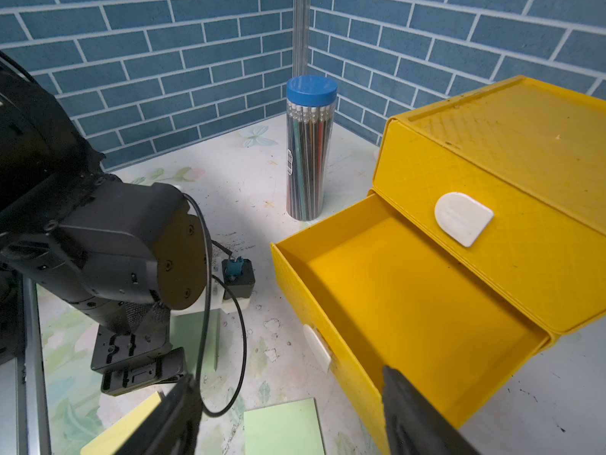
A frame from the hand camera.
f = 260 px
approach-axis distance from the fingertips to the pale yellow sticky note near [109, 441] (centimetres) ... 8
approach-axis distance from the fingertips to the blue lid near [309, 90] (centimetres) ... 31
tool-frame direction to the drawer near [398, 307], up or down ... down
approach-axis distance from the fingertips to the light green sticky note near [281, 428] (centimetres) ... 9
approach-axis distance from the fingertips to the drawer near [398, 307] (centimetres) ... 15
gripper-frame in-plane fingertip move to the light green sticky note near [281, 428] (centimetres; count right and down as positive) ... -1, 20
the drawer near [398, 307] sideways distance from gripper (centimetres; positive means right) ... 11
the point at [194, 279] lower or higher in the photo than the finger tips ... higher
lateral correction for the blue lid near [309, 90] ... right
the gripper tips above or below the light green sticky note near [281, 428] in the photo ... above
